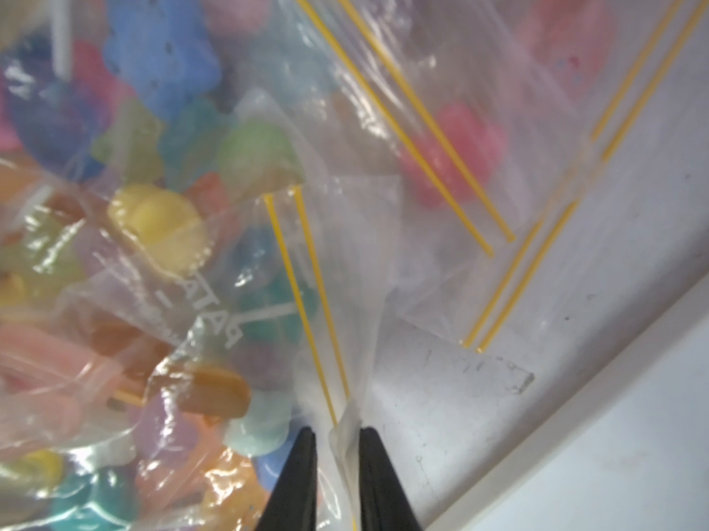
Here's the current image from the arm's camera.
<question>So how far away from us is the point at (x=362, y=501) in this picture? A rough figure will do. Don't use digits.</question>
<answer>Eight centimetres</answer>
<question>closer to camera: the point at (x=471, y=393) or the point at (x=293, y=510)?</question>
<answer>The point at (x=293, y=510)</answer>
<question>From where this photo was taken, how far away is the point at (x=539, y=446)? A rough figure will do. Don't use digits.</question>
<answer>Twelve centimetres</answer>
